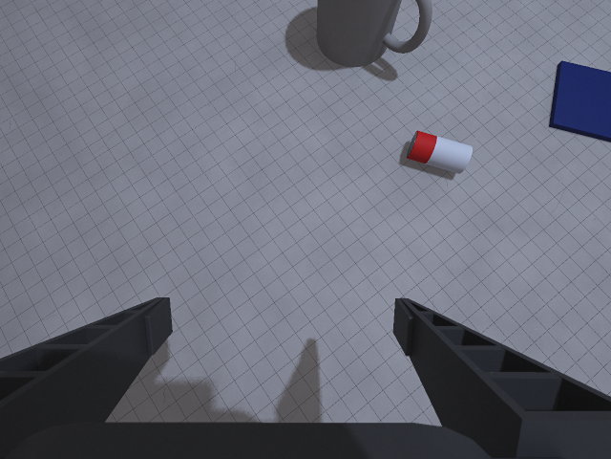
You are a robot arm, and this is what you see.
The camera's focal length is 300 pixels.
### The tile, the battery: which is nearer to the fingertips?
I'd say the battery.

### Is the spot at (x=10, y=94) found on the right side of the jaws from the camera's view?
no

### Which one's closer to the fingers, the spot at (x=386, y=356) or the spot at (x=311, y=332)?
Pretty sure it's the spot at (x=311, y=332).

